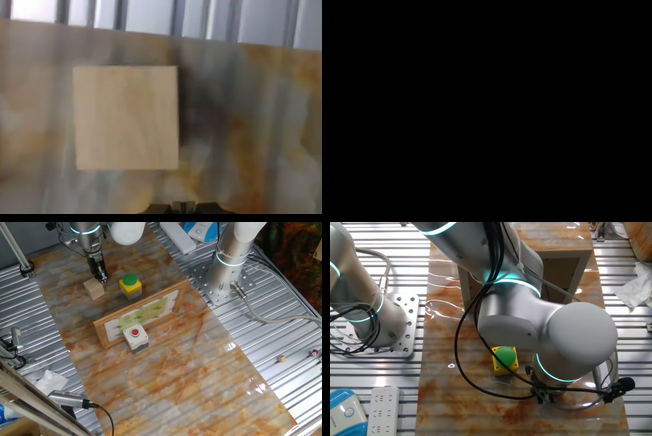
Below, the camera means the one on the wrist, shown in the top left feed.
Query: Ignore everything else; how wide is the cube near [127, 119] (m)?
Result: roughly 0.060 metres
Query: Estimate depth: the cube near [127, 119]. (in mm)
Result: Estimated at 240 millimetres.
